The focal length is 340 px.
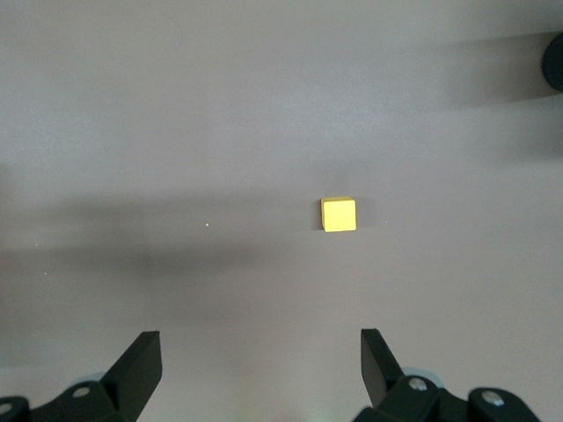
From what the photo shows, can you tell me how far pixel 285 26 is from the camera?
21.12 inches

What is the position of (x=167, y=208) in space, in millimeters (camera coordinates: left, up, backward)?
(203, 6, -594)

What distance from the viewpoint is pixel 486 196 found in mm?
579

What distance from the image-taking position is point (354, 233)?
1.954ft

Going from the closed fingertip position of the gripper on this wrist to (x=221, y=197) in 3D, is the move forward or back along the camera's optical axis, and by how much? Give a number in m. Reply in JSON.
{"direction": "forward", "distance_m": 0.425}

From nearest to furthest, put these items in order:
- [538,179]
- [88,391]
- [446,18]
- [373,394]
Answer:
[88,391] < [373,394] < [446,18] < [538,179]

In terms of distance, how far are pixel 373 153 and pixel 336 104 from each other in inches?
4.02

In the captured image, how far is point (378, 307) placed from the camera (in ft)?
2.03

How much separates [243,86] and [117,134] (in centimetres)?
22.7

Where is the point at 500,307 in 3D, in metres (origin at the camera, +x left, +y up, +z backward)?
(-0.394, -0.173, -0.614)

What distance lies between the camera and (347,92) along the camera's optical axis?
0.55 metres

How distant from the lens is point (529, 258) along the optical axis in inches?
23.50

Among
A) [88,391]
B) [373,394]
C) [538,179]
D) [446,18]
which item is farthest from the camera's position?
[538,179]

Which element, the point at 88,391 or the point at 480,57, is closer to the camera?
the point at 88,391

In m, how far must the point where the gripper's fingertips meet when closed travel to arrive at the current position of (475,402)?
0.09

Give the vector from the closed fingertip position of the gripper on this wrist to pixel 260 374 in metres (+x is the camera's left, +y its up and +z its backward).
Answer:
(0.033, -0.250, -0.485)

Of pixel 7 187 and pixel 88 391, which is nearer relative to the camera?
pixel 88 391

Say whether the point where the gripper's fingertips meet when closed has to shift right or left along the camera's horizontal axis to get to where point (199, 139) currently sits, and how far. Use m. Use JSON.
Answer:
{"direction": "left", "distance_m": 0.131}

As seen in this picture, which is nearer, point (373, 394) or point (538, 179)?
point (373, 394)

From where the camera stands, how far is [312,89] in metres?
0.55

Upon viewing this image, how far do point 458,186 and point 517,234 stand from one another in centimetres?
13.8

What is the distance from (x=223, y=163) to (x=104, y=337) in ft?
1.33

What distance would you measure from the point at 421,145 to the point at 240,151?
0.30 meters

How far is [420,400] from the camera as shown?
0.320ft

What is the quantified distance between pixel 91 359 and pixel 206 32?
0.63 m

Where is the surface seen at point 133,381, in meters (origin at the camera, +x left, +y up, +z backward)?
(0.054, -0.061, -0.122)

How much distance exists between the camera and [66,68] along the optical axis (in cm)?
55.3
